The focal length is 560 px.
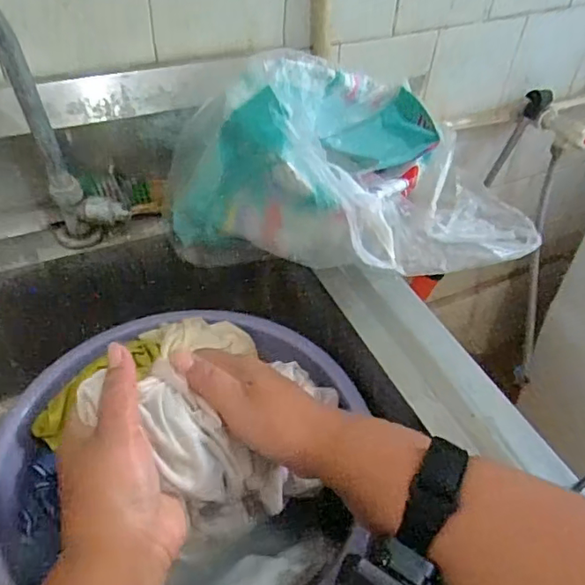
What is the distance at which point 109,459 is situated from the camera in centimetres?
30.7

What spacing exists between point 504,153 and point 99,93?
0.618 m

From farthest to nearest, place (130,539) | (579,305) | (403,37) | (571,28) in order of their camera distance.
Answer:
(579,305) → (571,28) → (403,37) → (130,539)

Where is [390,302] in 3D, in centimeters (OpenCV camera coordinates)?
(9.1, 0.9, 51.5)

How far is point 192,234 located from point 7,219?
0.637 feet

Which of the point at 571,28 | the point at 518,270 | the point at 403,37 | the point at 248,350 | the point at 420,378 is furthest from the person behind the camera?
the point at 518,270

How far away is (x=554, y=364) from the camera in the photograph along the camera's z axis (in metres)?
1.097

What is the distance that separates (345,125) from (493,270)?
68.4 centimetres

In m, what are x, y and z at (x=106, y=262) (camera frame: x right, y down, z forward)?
(-0.194, -0.032, 0.579)

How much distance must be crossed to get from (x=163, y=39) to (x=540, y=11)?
528 millimetres

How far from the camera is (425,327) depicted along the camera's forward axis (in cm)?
49.6

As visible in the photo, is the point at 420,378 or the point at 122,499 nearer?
the point at 122,499

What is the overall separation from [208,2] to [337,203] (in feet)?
0.915

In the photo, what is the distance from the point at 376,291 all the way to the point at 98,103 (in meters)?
0.333

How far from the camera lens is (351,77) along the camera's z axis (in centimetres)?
54.1

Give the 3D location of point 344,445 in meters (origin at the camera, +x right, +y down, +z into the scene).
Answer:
(0.031, 0.093, 0.338)

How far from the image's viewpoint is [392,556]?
12.78 inches

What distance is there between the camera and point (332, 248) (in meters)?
0.509

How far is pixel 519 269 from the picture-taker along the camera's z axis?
1.125m

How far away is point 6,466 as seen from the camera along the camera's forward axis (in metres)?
0.465

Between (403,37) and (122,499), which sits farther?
(403,37)

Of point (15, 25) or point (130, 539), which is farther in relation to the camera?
point (15, 25)

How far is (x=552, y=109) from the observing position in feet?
2.790
